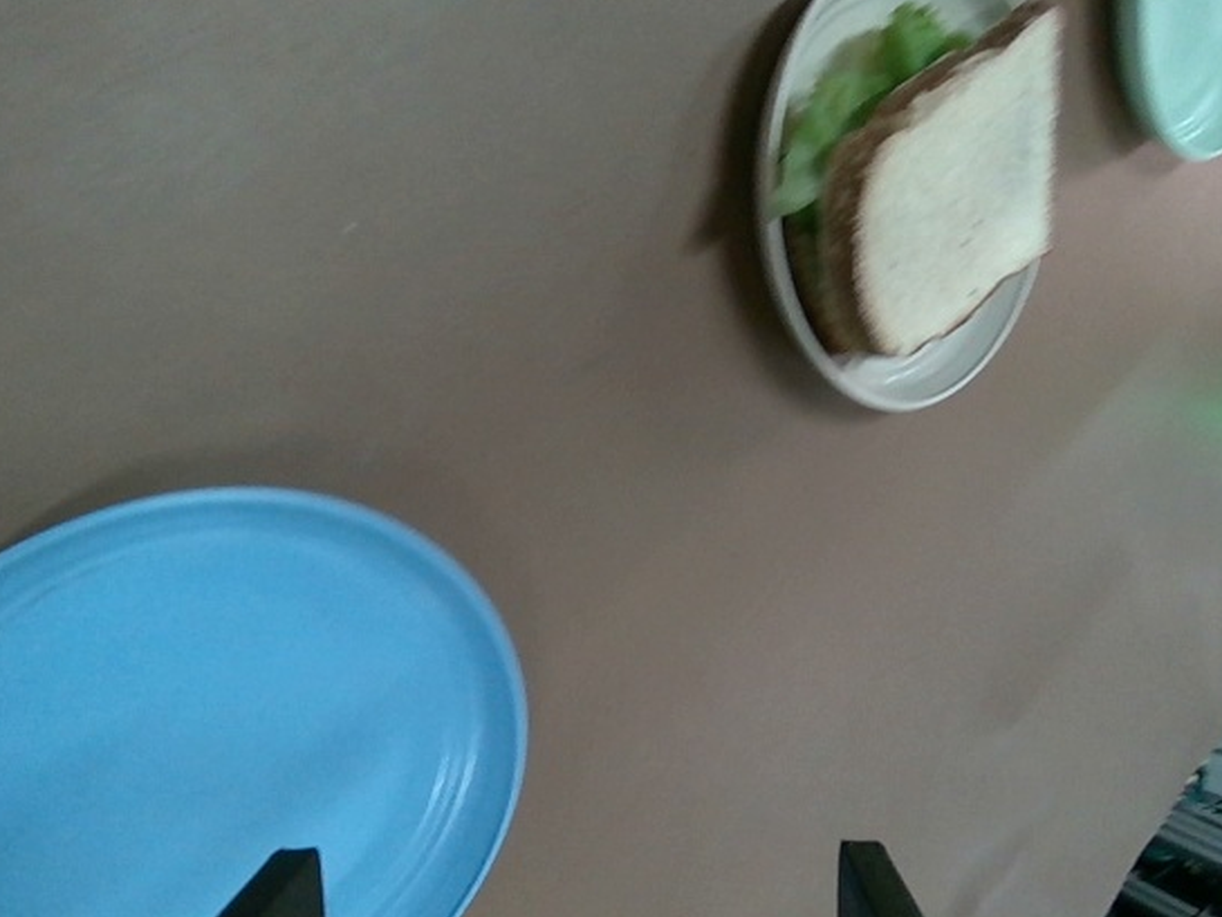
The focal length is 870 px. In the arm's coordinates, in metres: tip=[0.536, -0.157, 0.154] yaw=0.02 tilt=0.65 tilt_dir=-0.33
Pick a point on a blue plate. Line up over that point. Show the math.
Blue plate: at (189, 684)
Where the gripper would land: (337, 617)
Offset right in the image ≈ -0.046 m
Offset up in the image ≈ -0.011 m
Image right, in the arm's axes = (cos(yaw), sin(yaw)) = (cos(0.02), sin(0.02)) = (1.000, 0.020)
Image up, in the arm's axes = (-sin(yaw), cos(yaw)) = (-0.020, 1.000)
Move = offset right * image right + offset up * image up = -0.046 * (1.000, 0.020) + (-0.011) * (-0.020, 1.000) = (-0.046, -0.012) m
New position = tip + move = (0.536, -0.157) + (-0.046, -0.012) = (0.490, -0.169) m
Length of the move = sqrt((-0.046)^2 + (-0.012)^2) = 0.048 m
Lined up to begin with (within 0.02 m)? 0.048 >= 0.02, so no
